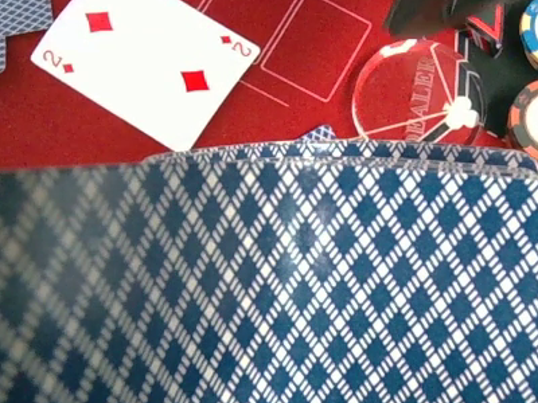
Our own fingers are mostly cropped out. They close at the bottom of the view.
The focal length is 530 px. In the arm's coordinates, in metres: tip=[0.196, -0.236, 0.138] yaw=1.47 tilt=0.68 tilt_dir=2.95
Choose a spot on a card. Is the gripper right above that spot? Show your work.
Card: pixel (125, 45)
Going straight down, the gripper lands at: (341, 386)
Offset right in the picture ≈ -0.090 m
Offset up in the picture ≈ 0.134 m
Picture right, in the arm's axes = (cos(yaw), sin(yaw)) = (cos(1.47), sin(1.47)) = (0.101, 0.995)
Picture up, in the arm's axes = (-sin(yaw), cos(yaw)) = (-0.995, 0.101)
Move = offset right × picture right + offset up × picture up = -0.090 × (0.101, 0.995) + 0.134 × (-0.995, 0.101) = (-0.142, -0.076) m
New position = tip + move = (0.196, -0.236) + (-0.142, -0.076) = (0.054, -0.312) m
Length of the move = √((-0.142)² + (-0.076)²) = 0.161 m
Lined up (within 0.02 m)? 0.161 ≥ 0.02, so no
